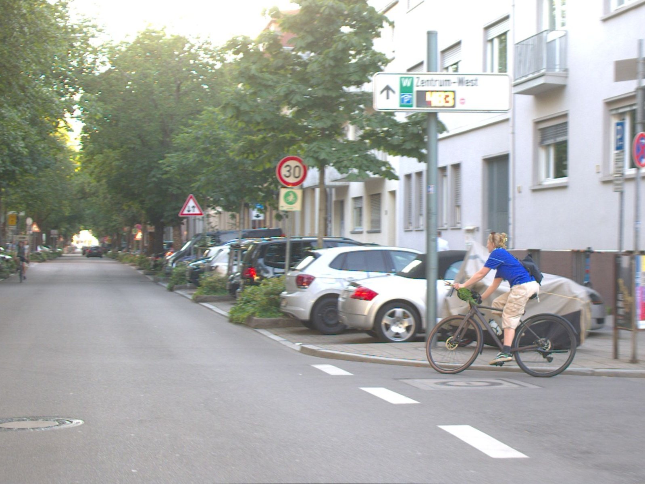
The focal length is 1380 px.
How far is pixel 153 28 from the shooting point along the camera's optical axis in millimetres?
59065

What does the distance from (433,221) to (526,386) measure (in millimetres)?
26822

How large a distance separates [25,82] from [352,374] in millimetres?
24729

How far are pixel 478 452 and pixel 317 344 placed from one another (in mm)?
11527

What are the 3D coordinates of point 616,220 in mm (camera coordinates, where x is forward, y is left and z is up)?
(26153, -5563, 410)

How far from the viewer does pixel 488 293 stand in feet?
50.5

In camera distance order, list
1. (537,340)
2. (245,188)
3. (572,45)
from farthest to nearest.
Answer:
1. (245,188)
2. (572,45)
3. (537,340)

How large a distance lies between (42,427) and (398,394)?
3975 mm

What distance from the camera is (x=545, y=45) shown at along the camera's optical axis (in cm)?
2912

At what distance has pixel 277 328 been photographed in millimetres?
24351

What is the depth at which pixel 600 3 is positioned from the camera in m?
27.1

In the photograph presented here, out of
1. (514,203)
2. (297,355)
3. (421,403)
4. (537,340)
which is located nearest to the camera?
(421,403)

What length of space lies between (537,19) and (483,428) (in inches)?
840

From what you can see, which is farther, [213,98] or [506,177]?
[213,98]

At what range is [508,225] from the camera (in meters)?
33.8

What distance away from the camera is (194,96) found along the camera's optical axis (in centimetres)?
6024

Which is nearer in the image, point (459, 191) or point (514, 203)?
point (514, 203)

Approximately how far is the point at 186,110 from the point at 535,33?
28.8 metres

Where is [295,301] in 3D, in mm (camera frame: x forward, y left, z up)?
(23340, 454, -1000)

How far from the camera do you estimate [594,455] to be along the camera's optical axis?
31.8 feet

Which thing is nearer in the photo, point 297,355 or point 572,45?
point 297,355

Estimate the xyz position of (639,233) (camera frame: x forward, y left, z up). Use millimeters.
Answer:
(24981, -5722, 149)

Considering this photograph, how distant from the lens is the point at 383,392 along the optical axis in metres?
13.7
